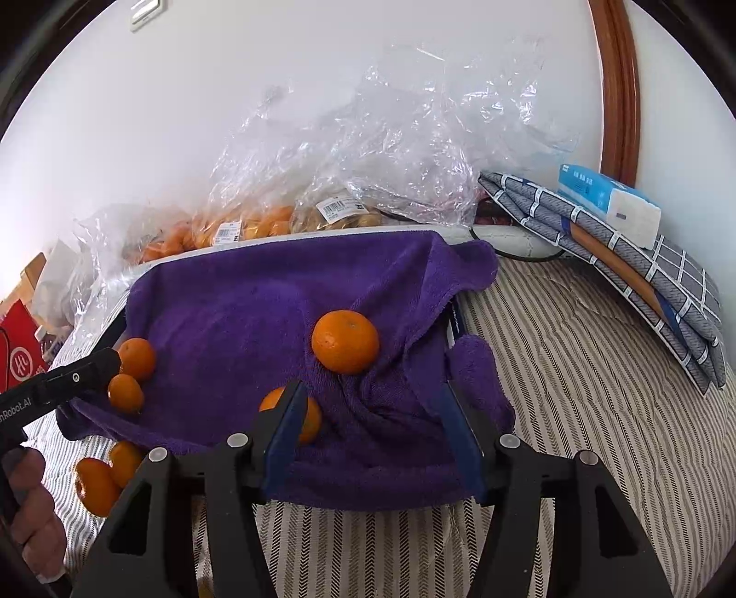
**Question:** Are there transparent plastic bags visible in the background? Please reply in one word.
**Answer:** Yes

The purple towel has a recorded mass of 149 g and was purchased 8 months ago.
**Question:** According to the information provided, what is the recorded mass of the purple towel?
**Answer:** The recorded mass of the purple towel is 149 g.

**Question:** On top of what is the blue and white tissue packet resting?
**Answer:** On the folded checkered fabric

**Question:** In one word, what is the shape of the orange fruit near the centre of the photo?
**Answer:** Round

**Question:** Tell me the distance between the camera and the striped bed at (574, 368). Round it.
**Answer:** roughly 16cm

